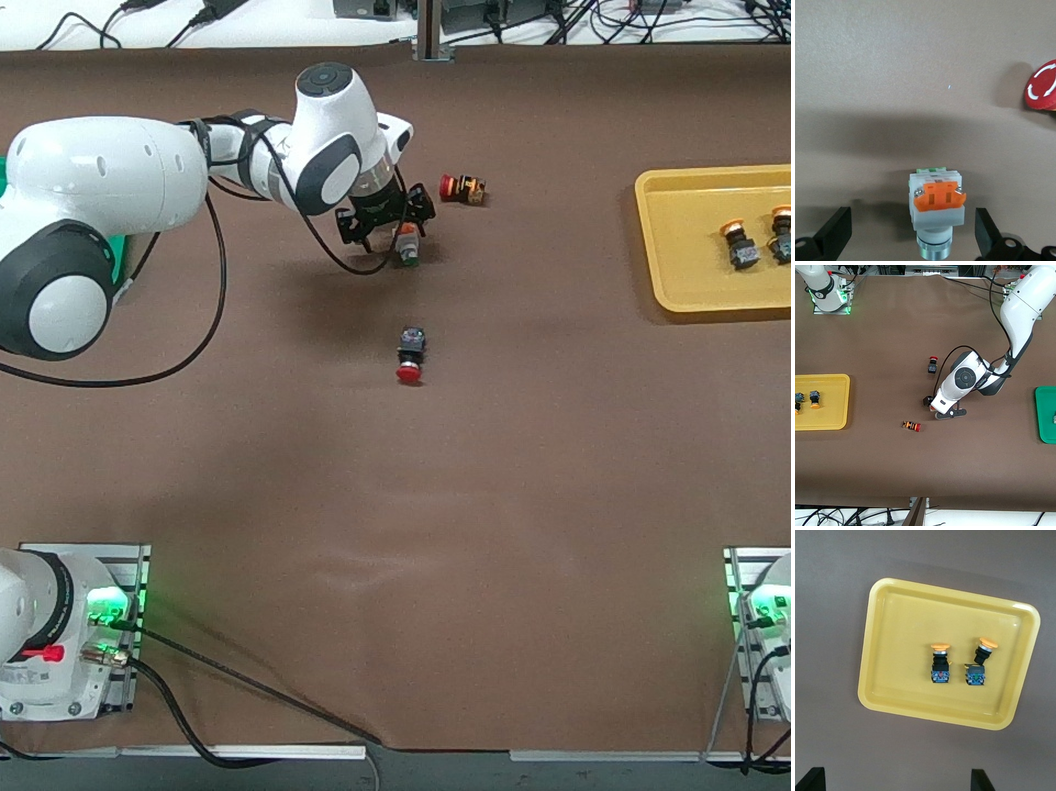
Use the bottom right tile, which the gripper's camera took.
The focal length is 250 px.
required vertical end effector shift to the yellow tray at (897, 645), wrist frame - up by 9.9 cm
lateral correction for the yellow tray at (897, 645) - left by 2.7 cm
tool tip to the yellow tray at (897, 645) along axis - 36.8 cm
